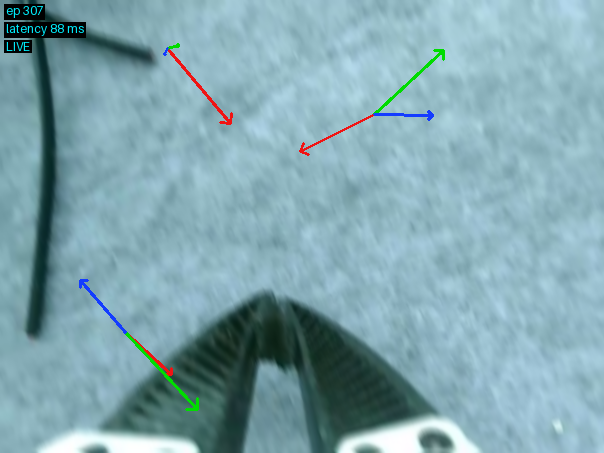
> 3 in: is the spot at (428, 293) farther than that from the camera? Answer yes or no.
yes
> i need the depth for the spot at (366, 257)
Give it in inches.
5.3
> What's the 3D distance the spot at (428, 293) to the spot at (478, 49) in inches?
3.1
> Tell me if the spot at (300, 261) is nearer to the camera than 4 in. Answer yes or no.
no
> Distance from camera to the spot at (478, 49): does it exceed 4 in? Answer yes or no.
yes
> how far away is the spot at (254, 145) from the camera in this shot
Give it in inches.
5.6
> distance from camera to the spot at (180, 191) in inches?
5.7
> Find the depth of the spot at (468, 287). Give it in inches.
5.2
